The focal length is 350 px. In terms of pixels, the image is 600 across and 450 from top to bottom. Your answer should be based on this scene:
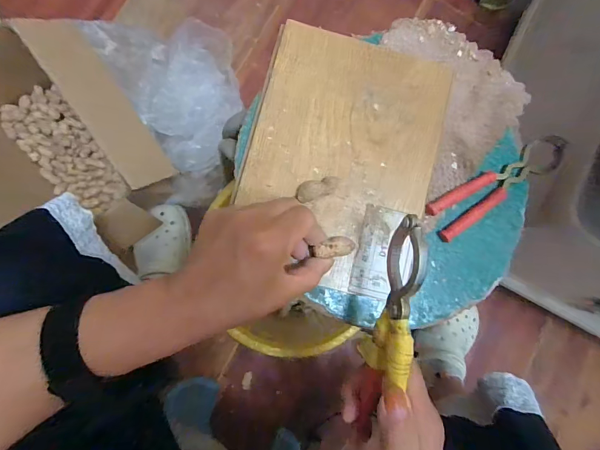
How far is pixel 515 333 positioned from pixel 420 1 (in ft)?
2.75

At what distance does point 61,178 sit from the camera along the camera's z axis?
2.135ft

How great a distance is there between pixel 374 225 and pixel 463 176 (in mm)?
102

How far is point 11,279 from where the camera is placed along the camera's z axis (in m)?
0.35

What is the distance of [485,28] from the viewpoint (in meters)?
0.84

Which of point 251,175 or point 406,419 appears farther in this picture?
point 251,175

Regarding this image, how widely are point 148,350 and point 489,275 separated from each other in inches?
11.40

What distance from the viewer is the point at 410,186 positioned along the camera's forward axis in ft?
1.01

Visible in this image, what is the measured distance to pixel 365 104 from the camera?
0.31 metres

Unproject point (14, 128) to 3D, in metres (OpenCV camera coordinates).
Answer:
(-0.495, -0.169, 0.623)

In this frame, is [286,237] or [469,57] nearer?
[286,237]

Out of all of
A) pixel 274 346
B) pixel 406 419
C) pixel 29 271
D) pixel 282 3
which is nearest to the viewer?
pixel 406 419

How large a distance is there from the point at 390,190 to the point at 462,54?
0.529 ft

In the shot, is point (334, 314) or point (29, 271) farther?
point (29, 271)

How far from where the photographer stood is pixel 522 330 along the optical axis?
79.7 centimetres

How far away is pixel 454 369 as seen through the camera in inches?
25.10

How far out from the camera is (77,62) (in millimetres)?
508

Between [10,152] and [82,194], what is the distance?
14.6 cm

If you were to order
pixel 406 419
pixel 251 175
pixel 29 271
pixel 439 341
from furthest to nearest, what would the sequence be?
1. pixel 439 341
2. pixel 29 271
3. pixel 251 175
4. pixel 406 419

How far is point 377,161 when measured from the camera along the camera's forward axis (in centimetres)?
30.7

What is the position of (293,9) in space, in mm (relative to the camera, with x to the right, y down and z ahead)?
(-15, -532, 835)

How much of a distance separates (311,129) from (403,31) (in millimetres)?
139

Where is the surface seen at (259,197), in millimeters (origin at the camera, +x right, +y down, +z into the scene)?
(-34, -24, 302)
